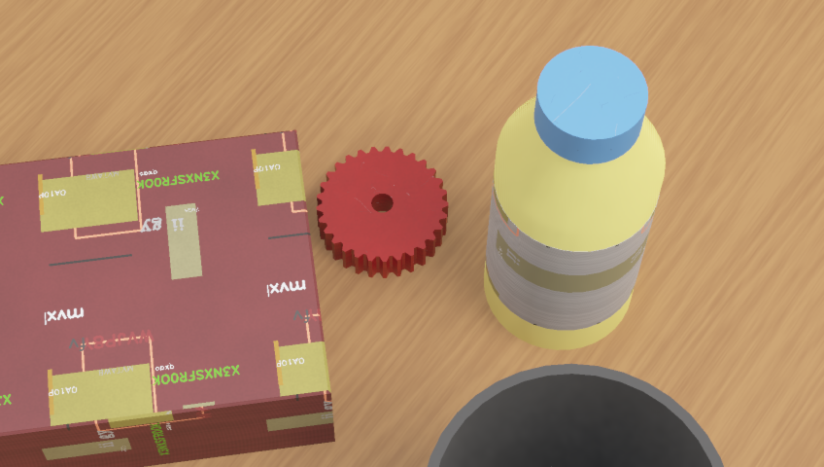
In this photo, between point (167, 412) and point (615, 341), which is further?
point (615, 341)

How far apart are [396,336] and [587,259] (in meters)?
0.084

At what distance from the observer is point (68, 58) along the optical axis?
0.612m

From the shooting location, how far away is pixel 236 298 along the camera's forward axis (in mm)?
524

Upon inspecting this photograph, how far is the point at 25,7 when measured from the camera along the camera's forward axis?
0.622m

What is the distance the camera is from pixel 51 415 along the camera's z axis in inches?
19.89

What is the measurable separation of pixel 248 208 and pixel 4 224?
7.5 centimetres

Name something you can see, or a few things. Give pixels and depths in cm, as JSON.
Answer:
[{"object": "gear", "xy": [377, 231], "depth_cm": 56.7}]

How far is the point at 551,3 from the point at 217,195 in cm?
15.6

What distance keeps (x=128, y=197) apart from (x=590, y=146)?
0.506 ft

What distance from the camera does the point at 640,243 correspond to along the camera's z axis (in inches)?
20.33

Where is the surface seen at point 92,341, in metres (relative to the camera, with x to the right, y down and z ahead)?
(-0.095, 0.032, 0.516)

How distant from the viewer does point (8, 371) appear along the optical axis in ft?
1.679

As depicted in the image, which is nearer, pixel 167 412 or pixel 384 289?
pixel 167 412

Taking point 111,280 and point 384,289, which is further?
point 384,289

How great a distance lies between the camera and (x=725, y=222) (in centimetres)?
58.3

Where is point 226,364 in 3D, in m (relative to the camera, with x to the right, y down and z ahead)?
(-0.055, 0.038, 0.513)

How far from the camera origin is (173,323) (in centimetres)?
51.9
